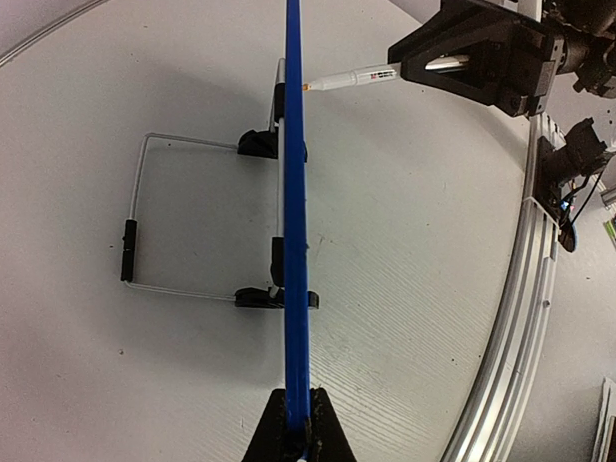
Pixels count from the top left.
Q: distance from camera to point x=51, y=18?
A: 13.2 inches
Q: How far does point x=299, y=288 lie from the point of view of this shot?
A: 3.4 inches
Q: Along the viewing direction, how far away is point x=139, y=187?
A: 11.7 inches
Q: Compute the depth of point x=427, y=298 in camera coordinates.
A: 14.3 inches
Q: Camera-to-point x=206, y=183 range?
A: 12.7 inches
